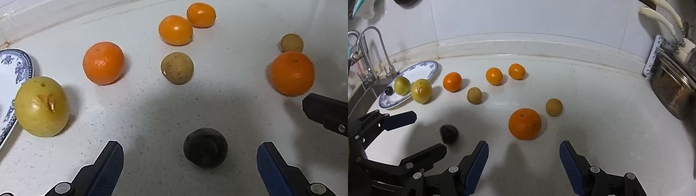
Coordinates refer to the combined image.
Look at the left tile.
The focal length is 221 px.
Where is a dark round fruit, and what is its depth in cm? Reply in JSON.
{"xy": [205, 147], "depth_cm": 13.0}
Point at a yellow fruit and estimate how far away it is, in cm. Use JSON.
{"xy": [42, 106], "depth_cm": 13.1}
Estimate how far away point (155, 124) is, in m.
0.167
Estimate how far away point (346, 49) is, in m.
0.243
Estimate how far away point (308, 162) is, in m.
0.141
